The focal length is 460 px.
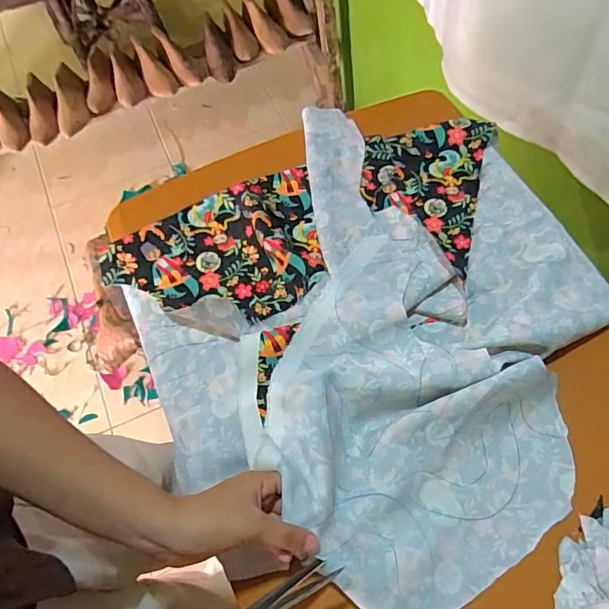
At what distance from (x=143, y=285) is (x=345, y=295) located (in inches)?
9.17

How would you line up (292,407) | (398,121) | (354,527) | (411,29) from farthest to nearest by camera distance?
(411,29), (398,121), (292,407), (354,527)

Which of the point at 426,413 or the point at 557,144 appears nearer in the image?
the point at 426,413

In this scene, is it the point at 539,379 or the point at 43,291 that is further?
the point at 43,291

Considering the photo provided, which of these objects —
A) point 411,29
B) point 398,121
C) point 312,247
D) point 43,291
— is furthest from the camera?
point 43,291

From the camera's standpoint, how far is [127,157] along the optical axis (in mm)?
1707

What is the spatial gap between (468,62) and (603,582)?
701mm

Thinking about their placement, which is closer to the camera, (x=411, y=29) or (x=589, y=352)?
(x=589, y=352)

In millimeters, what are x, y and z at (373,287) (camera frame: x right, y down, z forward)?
(75, -15, 487)

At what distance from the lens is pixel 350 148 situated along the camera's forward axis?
0.600 meters

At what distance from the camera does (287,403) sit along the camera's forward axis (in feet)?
1.373

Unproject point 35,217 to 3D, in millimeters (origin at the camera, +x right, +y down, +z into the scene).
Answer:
(-798, -242, 1597)

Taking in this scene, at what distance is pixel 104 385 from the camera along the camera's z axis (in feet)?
4.200

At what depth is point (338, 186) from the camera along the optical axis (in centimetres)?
57.4

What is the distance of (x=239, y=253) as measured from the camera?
565 millimetres

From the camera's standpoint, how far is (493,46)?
2.183 feet

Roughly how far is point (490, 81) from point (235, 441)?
24.49 inches

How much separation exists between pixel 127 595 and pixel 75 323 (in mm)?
1085

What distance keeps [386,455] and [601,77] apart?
1.721ft

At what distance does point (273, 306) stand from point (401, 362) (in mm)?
158

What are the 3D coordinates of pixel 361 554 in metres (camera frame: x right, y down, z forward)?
(0.048, 0.211, 0.357)

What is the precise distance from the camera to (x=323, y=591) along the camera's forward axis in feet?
1.246

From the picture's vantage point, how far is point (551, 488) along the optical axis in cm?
38.9
